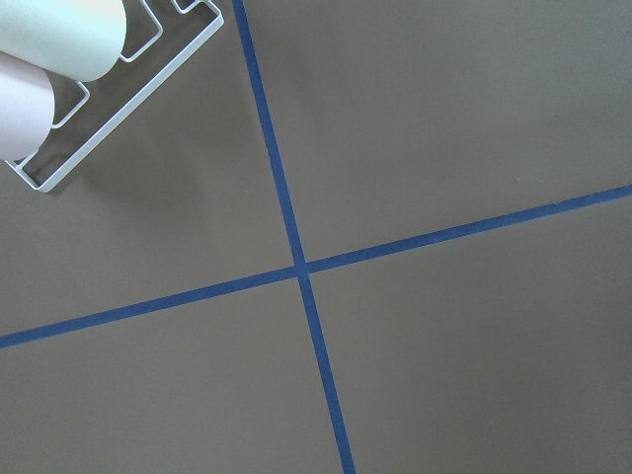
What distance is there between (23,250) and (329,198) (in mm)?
272

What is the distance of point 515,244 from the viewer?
0.406 metres

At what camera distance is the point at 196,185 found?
0.407 metres

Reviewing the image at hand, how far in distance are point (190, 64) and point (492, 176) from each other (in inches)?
11.42

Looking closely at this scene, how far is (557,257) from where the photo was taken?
40.6cm

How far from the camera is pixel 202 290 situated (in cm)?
40.0

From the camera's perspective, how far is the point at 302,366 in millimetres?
396

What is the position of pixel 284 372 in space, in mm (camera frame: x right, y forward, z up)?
(-27, 395, -115)

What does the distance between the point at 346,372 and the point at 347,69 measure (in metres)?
0.270

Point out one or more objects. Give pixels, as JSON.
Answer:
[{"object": "wire rack", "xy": [100, 108]}]

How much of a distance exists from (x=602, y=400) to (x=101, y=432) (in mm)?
432

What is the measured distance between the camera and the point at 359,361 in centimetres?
39.7

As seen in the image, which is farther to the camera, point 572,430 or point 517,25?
point 517,25

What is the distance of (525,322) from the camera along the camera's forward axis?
40.1 cm

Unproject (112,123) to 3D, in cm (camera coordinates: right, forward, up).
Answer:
(-18.1, 40.6, 10.2)

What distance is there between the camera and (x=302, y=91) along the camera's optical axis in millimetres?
415
